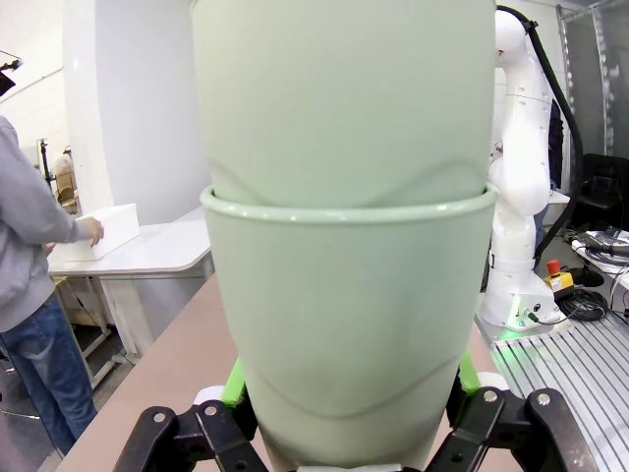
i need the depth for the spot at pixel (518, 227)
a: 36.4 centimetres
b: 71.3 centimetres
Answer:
b
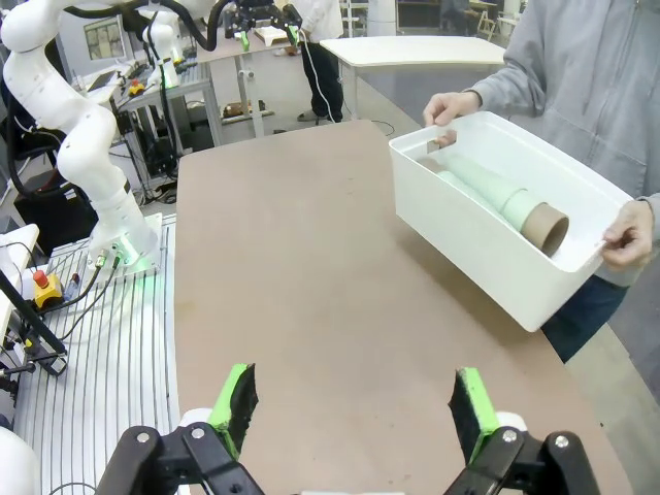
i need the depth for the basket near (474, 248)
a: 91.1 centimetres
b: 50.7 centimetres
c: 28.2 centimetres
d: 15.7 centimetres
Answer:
b
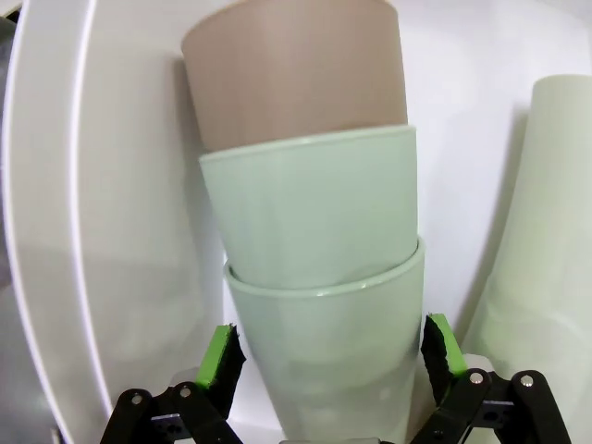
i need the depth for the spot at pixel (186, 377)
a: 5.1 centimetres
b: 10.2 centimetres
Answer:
b
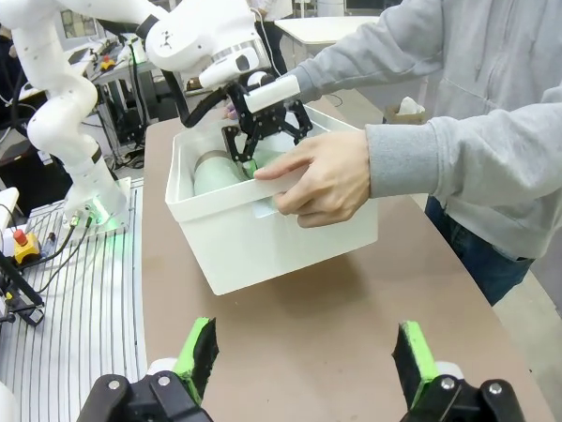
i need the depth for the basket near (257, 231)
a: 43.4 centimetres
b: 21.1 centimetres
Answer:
a
